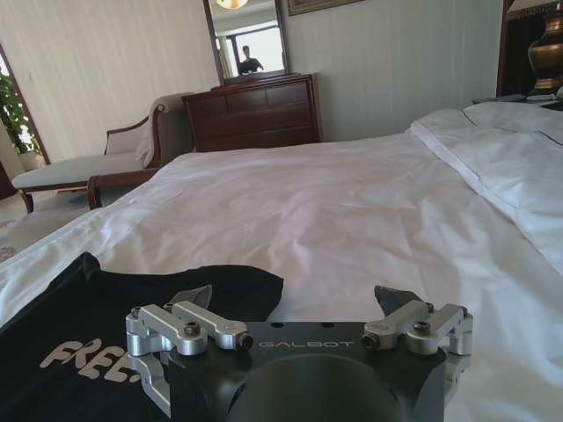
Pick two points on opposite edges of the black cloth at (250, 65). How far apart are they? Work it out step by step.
Real span ≈ 20.5 cm
Endpoints: (239, 67), (260, 64)
Span in the image = √((260 - 239)² + (67 - 64)²) = 21 px
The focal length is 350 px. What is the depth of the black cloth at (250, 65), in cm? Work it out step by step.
Depth = focal length × real span / span in the image = 350 × 20.5 / 21 = 341.7 cm
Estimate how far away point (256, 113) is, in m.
3.002
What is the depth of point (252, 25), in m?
3.138
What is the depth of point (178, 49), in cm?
339.2
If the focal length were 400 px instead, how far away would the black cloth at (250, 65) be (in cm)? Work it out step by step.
Depth = focal length × real span / span in the image = 400 × 20.5 / 21 = 390.5 cm
